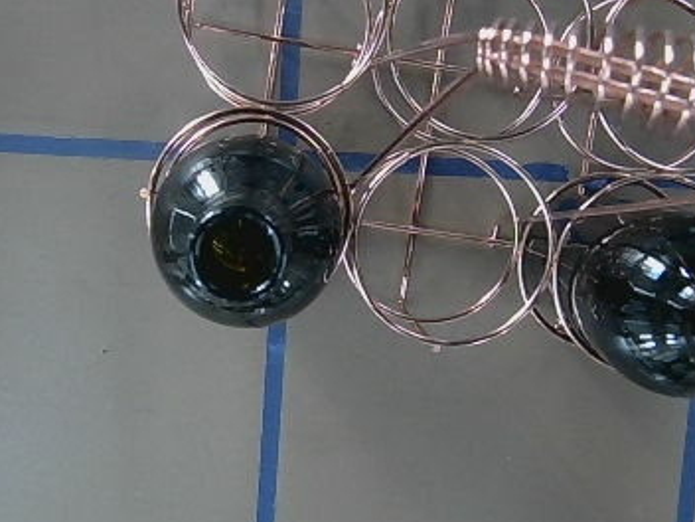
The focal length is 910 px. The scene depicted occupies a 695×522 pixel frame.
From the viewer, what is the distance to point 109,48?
0.47 meters

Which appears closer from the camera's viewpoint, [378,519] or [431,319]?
[431,319]

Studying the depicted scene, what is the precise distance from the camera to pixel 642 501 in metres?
0.52

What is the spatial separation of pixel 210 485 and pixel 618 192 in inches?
10.63

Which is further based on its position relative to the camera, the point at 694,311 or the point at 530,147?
the point at 530,147

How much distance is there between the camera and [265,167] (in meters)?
0.32

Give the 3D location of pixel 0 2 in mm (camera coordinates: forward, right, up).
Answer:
(468, -180, 134)

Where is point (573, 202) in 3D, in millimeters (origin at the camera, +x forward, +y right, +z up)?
(481, 118, 30)

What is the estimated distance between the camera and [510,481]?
0.51 meters

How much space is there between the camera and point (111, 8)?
0.47 meters

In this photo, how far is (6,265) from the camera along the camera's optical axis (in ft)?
1.58

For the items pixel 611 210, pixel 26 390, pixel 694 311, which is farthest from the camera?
pixel 26 390

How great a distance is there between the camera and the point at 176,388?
0.49m

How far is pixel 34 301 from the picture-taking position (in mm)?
484

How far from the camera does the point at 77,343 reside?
488 mm

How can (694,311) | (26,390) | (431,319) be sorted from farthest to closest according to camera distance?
1. (26,390)
2. (431,319)
3. (694,311)

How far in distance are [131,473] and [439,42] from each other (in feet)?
0.93

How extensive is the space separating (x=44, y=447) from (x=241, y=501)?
11.2 centimetres

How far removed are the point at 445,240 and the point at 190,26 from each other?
6.90 inches

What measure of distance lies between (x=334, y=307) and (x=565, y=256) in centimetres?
13.6

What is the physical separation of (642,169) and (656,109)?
32.9cm

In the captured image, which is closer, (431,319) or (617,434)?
(431,319)

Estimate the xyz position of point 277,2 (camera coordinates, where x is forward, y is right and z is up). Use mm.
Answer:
(477, -37, 135)
